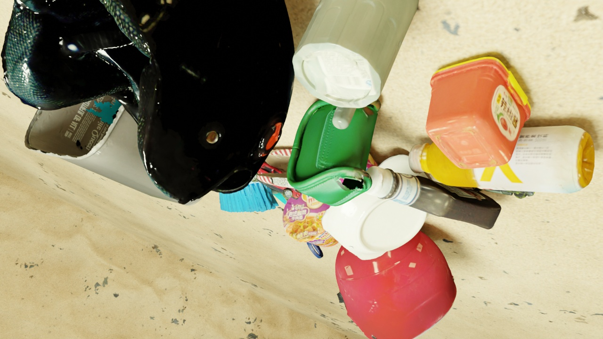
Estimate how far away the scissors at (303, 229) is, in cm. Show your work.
Edges: (313, 198), (314, 255)
Real size across the line of sight ≈ 11.9 cm
Size in the image = √((314 - 313)² + (255 - 198)²) = 57 px
Focal length ≈ 430 px
Depth = focal length × real size / size in the image = 430 × 11.9 / 57 = 89.8 cm
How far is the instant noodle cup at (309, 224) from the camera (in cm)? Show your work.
Edges: (287, 200), (337, 243)
Real size across the line of sight ≈ 12.9 cm
Size in the image = √((337 - 287)² + (243 - 200)²) = 66 px
Depth = focal length × real size / size in the image = 430 × 12.9 / 66 = 84.0 cm
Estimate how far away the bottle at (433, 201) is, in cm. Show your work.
Edges: (366, 171), (501, 208)
Real size across the line of sight ≈ 18.0 cm
Size in the image = √((501 - 366)² + (208 - 171)²) = 140 px
Depth = focal length × real size / size in the image = 430 × 18.0 / 140 = 55.3 cm
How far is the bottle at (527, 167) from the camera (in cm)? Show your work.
Edges: (409, 159), (594, 159)
Real size across the line of sight ≈ 20.7 cm
Size in the image = 594 - 409 = 185 px
Depth = focal length × real size / size in the image = 430 × 20.7 / 185 = 48.1 cm
